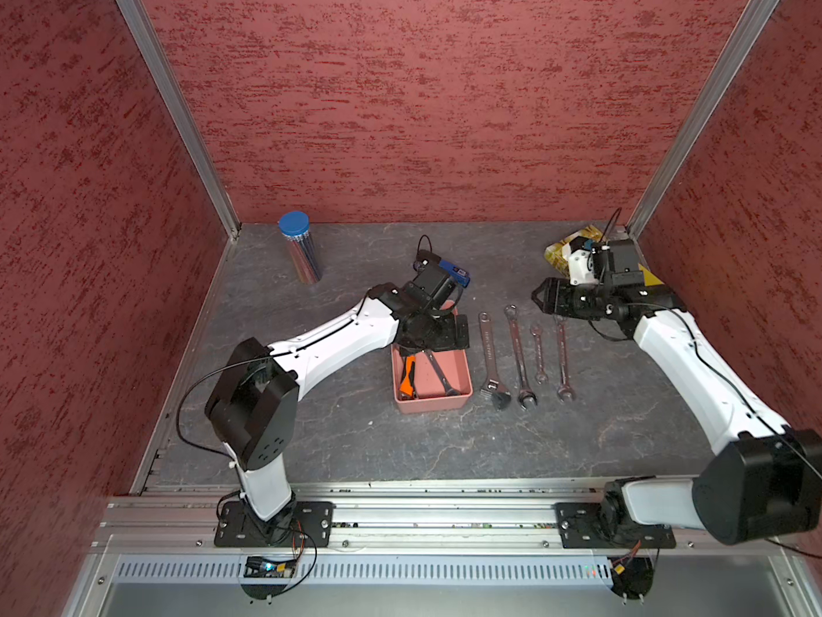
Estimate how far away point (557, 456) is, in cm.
84.0
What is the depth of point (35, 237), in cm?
62.2
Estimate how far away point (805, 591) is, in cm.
71.0
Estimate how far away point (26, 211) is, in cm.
60.6
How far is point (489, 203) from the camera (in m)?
1.21
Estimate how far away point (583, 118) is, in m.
1.00
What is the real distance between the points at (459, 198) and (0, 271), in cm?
95.2
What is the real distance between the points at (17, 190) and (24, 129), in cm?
8.8
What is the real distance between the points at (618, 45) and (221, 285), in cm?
111.3
